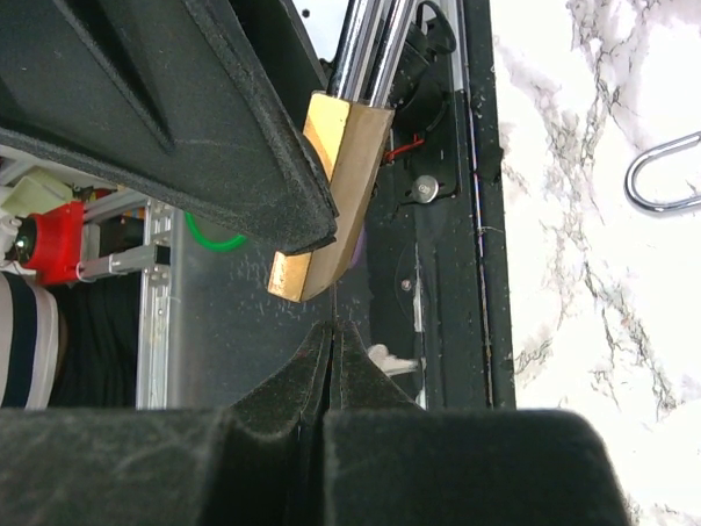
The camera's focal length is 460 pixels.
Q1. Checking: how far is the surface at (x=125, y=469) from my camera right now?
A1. roughly 3.1 centimeters

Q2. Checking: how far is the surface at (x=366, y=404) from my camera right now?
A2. roughly 7.9 centimeters

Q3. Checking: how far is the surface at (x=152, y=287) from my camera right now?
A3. roughly 75.9 centimeters

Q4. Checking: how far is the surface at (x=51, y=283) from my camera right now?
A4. roughly 91.0 centimeters

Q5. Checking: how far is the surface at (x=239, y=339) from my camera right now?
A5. roughly 61.8 centimeters

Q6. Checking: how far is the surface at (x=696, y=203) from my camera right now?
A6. roughly 33.1 centimeters

